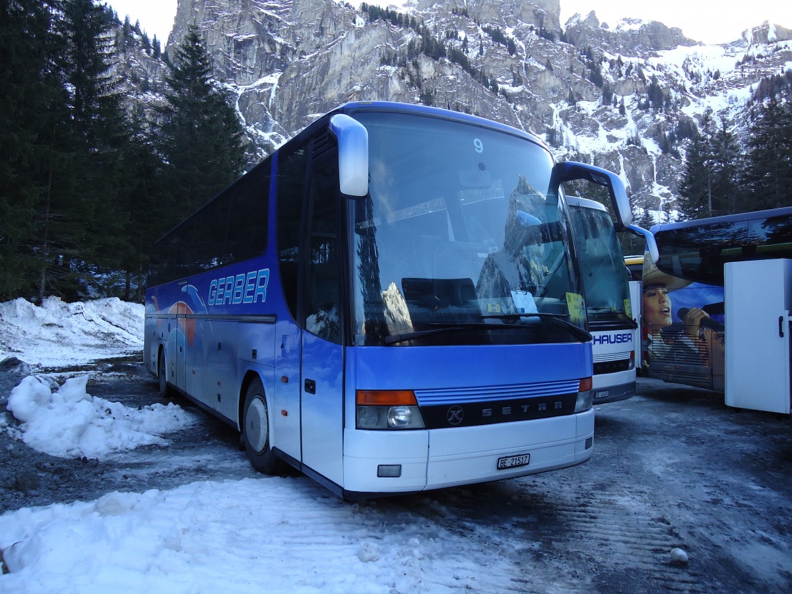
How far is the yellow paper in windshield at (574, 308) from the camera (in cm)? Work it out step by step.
Edge pixels: (574, 292), (579, 326)
Physical size: about 28.5 cm
Size in pixels = sqrt((579 - 574)^2 + (326 - 292)^2) = 34 px
Focal length: about 560 px
Depth = focal length * physical size / size in pixels = 560 * 28.5 / 34 = 469.4 cm
